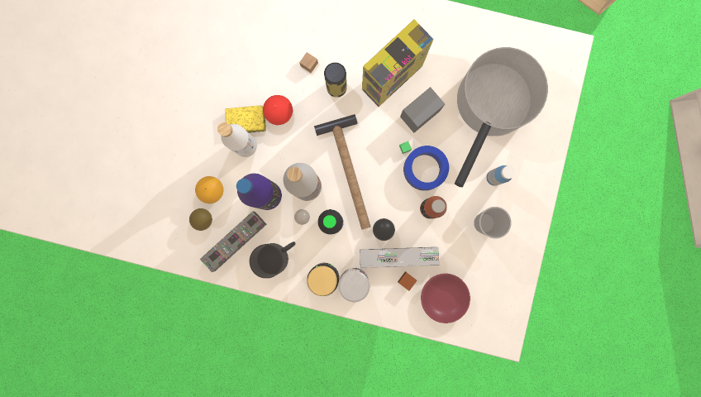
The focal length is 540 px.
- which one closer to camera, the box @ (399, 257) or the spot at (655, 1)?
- The box @ (399, 257)
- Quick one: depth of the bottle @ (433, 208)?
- 1.25 meters
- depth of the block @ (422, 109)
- 1.32 meters
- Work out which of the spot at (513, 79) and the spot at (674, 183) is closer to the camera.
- The spot at (513, 79)
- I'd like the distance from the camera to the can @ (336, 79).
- 1.28 meters
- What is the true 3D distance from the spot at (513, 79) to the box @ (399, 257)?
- 0.55 meters
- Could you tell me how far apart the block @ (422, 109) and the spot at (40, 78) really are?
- 1.00 meters
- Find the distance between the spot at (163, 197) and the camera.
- 1.40 meters
